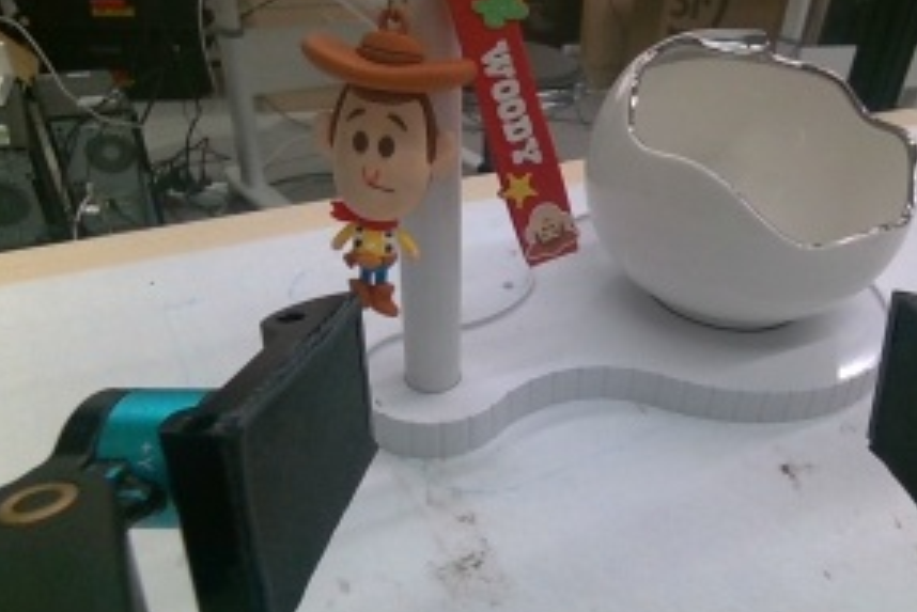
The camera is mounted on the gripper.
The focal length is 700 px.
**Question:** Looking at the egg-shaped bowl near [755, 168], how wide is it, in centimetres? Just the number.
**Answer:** 12.6

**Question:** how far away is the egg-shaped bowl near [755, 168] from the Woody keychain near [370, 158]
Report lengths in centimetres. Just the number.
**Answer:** 22.7

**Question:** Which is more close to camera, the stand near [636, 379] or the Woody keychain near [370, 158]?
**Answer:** Woody keychain

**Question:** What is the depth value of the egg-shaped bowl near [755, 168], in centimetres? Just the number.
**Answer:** 34.3

